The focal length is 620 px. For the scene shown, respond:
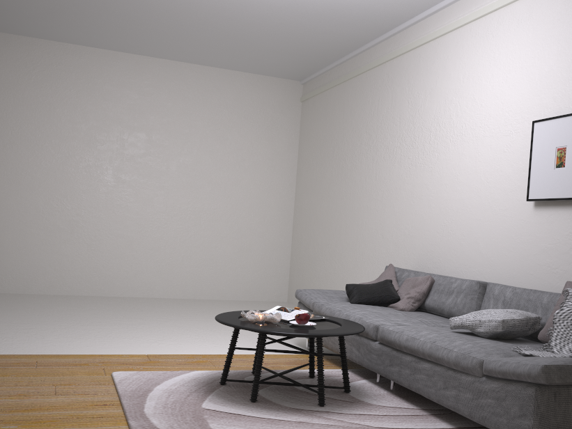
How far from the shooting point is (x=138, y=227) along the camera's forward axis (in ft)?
27.0

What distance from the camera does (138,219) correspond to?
27.0 ft

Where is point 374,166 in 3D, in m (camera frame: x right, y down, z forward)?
(0.97, -0.52, 6.78)

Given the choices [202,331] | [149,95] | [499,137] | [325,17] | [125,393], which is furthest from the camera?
[149,95]

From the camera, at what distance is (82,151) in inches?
314

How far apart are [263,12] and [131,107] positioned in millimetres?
2684

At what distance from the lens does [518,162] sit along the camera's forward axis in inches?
183

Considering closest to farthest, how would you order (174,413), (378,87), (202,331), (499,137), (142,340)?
(174,413) < (499,137) < (142,340) < (202,331) < (378,87)

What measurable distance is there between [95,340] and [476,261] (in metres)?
3.20

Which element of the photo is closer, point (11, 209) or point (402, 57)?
point (402, 57)

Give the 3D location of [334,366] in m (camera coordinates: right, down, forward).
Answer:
(0.37, 1.16, 4.68)

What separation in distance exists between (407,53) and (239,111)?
3068 mm

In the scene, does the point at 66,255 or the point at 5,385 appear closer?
the point at 5,385

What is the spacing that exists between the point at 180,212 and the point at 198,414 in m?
5.42

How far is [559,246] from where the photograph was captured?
4187 millimetres

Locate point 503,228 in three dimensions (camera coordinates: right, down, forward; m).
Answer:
(1.67, 0.11, 4.73)

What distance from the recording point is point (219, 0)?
19.9ft

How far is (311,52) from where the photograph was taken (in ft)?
24.9

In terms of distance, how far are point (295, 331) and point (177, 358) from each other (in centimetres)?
148

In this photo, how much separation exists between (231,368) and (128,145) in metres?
4.64

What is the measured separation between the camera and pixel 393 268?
5.47m

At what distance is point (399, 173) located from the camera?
6.26 metres

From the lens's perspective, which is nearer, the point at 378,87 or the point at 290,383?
the point at 290,383
